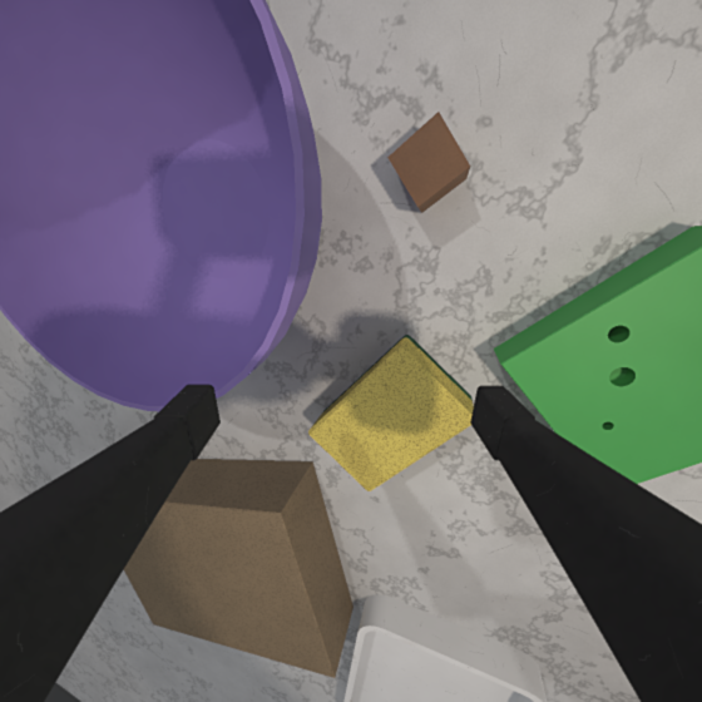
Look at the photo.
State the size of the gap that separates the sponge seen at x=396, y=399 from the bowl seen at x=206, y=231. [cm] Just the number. 5.2
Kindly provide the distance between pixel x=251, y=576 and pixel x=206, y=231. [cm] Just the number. 24.8
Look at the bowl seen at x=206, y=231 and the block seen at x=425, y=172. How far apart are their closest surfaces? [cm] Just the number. 3.2
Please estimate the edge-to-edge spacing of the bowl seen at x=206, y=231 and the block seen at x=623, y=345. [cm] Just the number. 10.1
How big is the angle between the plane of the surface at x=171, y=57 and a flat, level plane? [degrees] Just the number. 48
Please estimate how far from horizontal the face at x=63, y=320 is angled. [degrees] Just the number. 73
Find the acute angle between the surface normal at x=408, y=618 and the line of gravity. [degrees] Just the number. 90
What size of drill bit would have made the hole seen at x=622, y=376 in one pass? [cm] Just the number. 0.9
